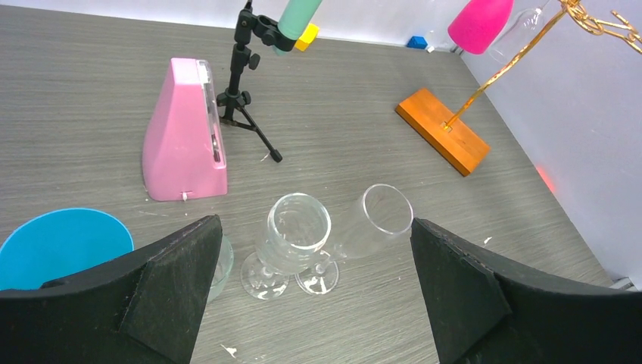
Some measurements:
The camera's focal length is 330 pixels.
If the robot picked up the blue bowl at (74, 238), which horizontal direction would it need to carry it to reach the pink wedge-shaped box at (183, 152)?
right

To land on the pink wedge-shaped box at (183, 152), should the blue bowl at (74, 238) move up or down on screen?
up

